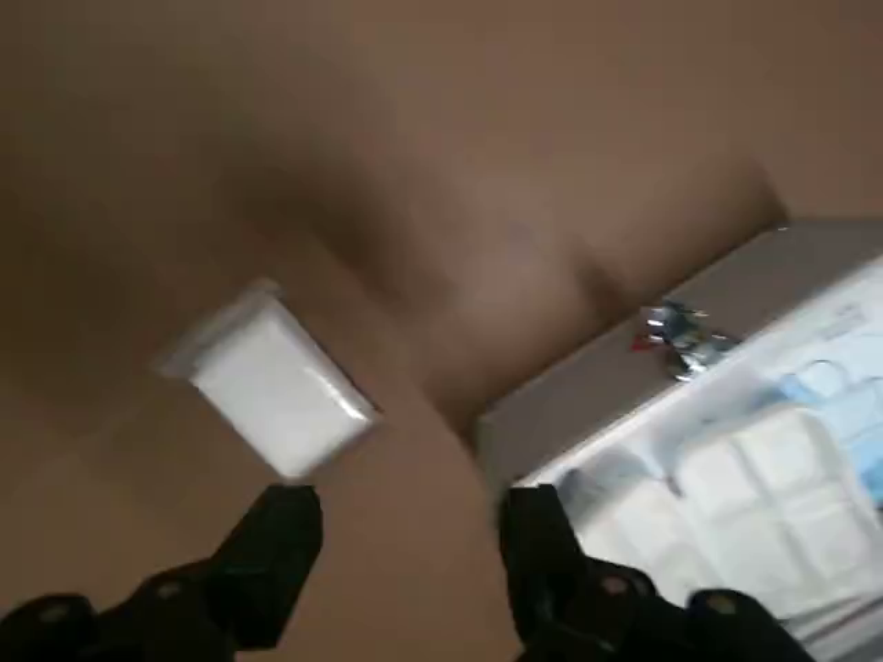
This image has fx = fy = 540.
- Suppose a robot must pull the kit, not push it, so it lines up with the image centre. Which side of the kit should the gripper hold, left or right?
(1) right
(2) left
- (2) left
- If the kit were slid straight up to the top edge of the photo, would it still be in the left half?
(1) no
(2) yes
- (1) no
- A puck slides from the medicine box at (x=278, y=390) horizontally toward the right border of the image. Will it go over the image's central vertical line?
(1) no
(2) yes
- (2) yes
